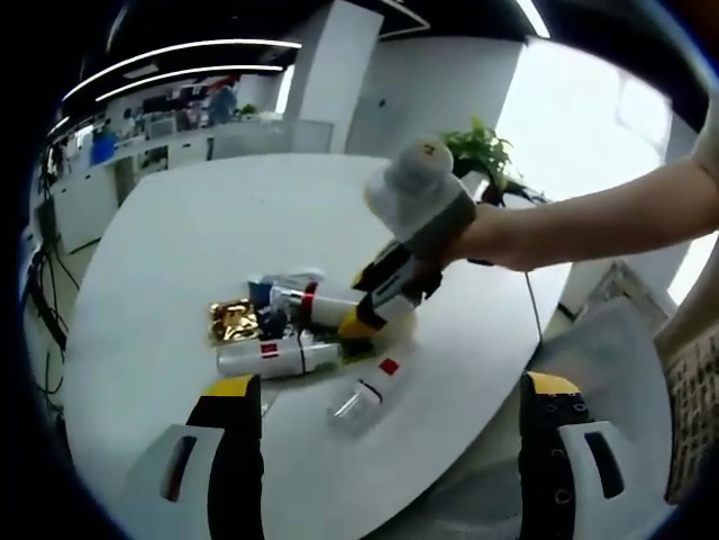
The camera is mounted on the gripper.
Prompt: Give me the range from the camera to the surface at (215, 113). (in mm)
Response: 2208

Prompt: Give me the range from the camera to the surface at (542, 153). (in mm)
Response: 1705

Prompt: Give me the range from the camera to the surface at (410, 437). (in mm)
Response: 182

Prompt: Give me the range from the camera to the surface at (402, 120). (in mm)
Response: 2580

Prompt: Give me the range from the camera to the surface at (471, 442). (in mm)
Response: 183

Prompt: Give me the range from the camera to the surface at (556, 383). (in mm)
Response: 80

